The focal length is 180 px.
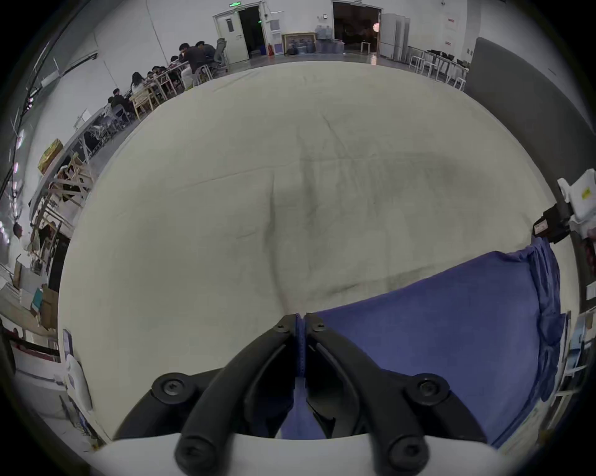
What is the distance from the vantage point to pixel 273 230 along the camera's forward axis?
18.1cm

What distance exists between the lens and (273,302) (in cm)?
15.0

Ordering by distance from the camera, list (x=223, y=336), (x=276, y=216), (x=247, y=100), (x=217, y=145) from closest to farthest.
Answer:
(x=223, y=336)
(x=276, y=216)
(x=217, y=145)
(x=247, y=100)

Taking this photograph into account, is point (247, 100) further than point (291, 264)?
Yes

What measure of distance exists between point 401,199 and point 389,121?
20.2 cm

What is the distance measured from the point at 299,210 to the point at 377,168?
123mm

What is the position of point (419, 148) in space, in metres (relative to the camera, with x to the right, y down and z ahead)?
(0.201, -0.150, 0.225)

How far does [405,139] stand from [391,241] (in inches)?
8.20

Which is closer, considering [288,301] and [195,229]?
[288,301]

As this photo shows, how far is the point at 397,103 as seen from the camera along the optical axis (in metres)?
0.307

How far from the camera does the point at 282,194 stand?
0.200 metres

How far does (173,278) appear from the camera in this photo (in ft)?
0.551

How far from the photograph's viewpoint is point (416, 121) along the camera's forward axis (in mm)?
266

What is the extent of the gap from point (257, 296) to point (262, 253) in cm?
4.2

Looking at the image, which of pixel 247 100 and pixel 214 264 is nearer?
pixel 214 264

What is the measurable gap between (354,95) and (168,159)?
17.60 inches

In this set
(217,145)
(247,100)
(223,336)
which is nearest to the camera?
(223,336)

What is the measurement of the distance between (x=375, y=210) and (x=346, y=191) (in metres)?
0.039

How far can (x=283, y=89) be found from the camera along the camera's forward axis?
0.370 m

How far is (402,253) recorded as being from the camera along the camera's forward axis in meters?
0.157

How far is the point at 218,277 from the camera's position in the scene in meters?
0.164

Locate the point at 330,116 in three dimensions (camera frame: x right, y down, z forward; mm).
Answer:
(60, -229, 275)

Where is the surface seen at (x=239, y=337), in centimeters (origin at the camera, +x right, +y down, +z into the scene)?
(-5.3, 9.0, 13.8)
